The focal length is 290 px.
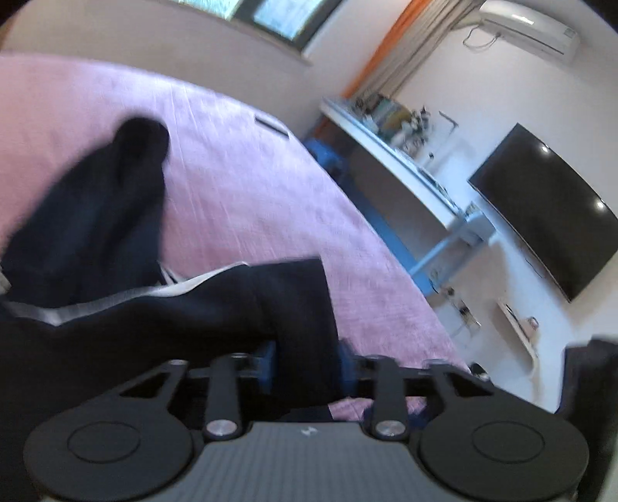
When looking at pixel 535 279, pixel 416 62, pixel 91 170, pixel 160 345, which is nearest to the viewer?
pixel 160 345

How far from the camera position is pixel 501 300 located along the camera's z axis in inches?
54.10

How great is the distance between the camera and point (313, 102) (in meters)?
1.909

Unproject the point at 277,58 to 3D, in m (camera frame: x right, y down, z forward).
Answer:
(-0.190, -1.449, 1.561)

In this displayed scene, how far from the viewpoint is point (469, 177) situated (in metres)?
1.567

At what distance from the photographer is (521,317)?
1320 mm

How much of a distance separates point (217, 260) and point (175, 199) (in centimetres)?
14.8

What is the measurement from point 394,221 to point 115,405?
2133 millimetres

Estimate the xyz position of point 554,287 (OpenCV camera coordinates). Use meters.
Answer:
(1.379, 0.074, 1.178)

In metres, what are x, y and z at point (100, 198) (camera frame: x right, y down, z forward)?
(-0.264, -0.097, 0.299)

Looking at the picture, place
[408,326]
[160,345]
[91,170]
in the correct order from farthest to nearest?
[408,326] > [91,170] > [160,345]

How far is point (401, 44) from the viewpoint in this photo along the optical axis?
1636 millimetres

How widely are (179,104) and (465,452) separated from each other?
1046 millimetres

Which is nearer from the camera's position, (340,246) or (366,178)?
(340,246)

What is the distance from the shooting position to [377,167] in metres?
2.115

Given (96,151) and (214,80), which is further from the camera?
(214,80)

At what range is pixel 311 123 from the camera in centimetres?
203.1

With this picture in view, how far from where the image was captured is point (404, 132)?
186.3 cm

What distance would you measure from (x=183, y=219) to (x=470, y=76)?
2.164 meters

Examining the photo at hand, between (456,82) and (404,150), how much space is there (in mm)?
693

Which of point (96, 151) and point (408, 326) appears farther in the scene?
point (408, 326)

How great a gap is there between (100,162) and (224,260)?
0.817ft

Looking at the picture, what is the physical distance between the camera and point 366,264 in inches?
26.56
